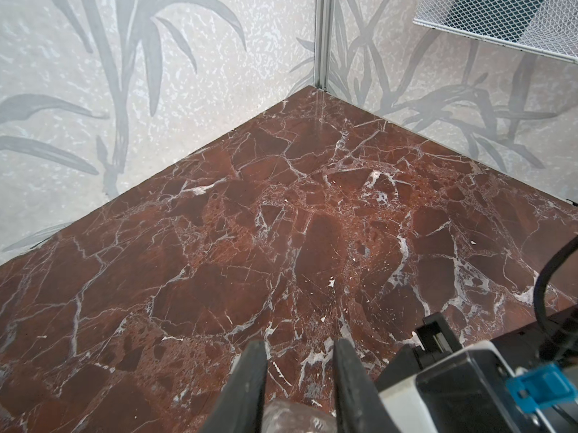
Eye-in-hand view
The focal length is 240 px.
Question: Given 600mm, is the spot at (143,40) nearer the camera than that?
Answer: Yes

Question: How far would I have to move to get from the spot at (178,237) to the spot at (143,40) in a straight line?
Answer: Around 308mm, point to point.

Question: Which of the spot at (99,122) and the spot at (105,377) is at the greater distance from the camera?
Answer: The spot at (99,122) sits farther back.

